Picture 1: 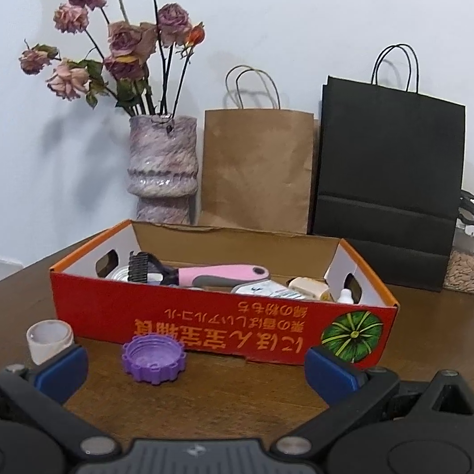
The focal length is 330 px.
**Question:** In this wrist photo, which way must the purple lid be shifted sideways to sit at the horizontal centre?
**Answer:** right

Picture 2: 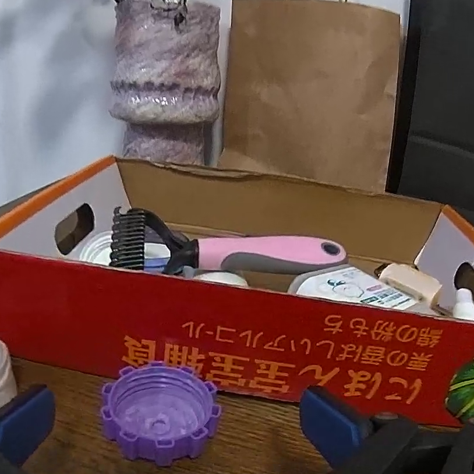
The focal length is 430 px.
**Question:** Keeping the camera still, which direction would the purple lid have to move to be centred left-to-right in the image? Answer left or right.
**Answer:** right

